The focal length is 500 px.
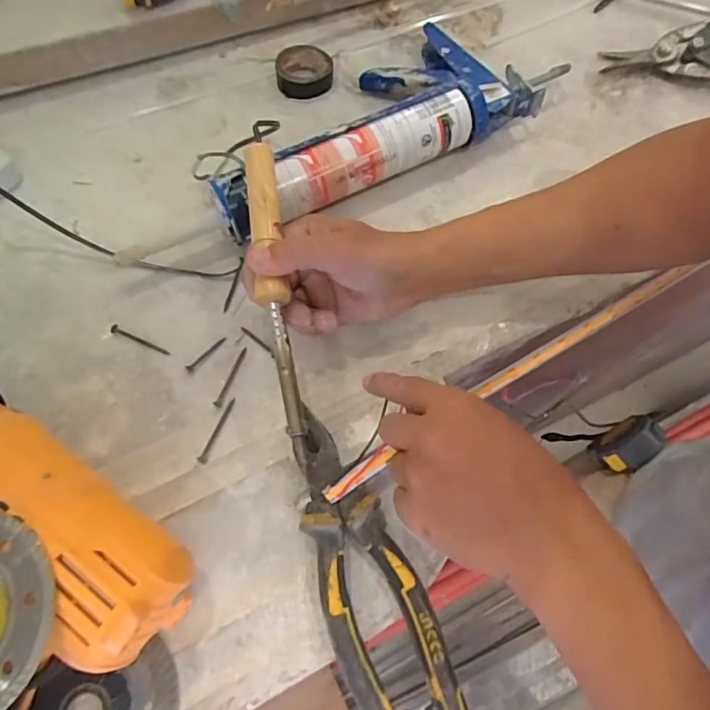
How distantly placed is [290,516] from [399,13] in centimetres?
51.4

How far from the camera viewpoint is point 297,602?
1.003 feet

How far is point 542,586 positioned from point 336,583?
0.385 ft

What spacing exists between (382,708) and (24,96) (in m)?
0.556

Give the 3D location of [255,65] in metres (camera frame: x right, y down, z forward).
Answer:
(-0.097, -0.283, 0.491)

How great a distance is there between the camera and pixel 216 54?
1.613 feet

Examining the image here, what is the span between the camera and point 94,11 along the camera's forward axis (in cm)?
47.3

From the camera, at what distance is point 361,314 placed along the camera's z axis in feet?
1.200

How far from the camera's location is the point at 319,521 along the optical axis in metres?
0.298

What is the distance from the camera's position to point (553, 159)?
17.84 inches

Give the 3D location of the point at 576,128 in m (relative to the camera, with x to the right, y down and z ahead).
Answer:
(0.205, -0.210, 0.467)

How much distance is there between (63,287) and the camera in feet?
1.281

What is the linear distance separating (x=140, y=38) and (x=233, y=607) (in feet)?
1.576

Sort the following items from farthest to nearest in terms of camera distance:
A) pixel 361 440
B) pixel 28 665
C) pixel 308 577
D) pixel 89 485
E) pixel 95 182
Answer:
pixel 95 182
pixel 361 440
pixel 308 577
pixel 89 485
pixel 28 665

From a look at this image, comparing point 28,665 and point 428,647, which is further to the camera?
point 428,647

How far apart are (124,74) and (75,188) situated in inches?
5.20

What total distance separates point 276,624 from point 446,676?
10.2cm

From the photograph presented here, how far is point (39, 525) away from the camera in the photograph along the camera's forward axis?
0.831 ft

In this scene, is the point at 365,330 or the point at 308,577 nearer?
the point at 308,577

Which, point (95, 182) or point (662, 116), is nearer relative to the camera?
point (95, 182)

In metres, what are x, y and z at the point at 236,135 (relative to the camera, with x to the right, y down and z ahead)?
(-0.107, -0.199, 0.456)

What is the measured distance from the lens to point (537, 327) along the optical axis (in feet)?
1.257

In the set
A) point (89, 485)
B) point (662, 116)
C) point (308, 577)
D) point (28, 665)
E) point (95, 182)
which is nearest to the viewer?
point (28, 665)
